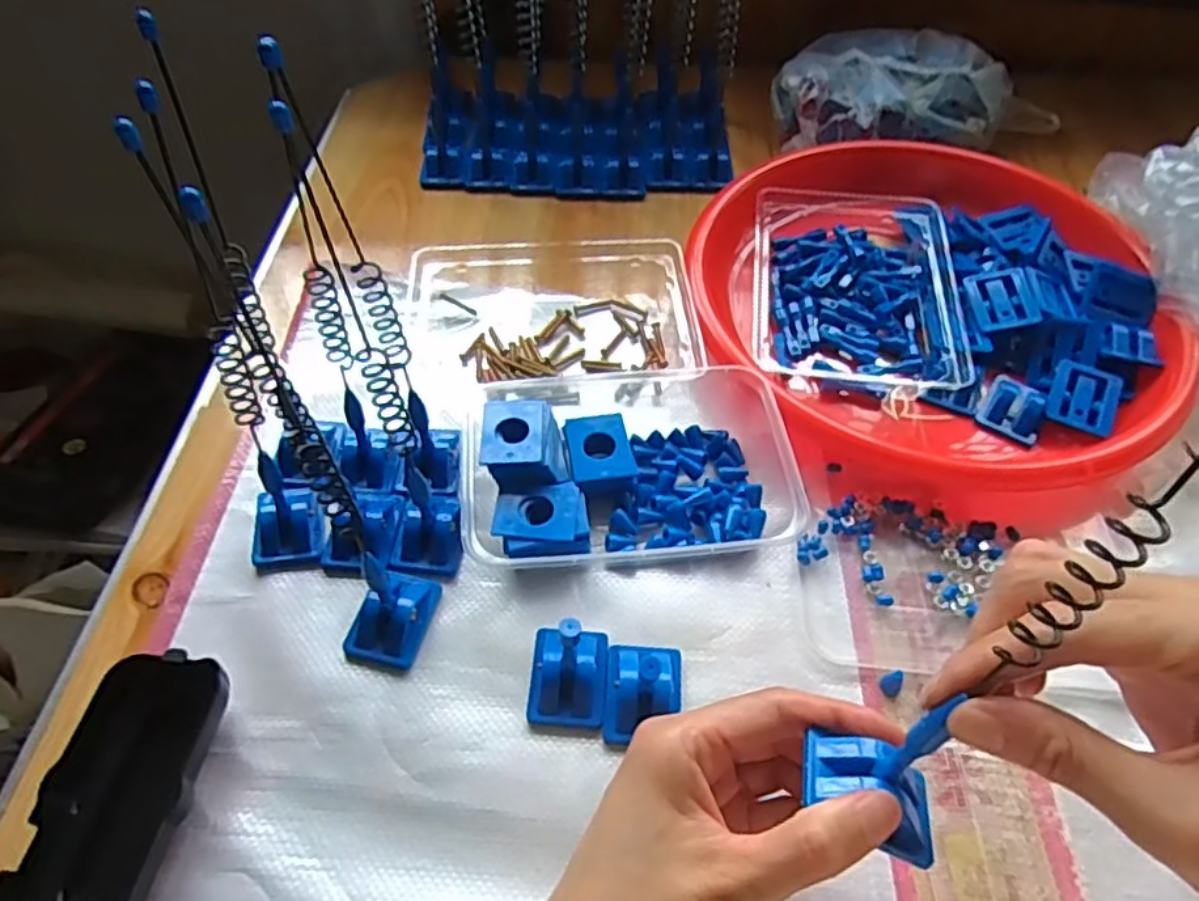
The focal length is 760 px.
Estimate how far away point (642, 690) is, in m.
0.333
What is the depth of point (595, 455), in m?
0.398
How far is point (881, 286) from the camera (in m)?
0.471
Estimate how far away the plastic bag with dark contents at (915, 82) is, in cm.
60.5
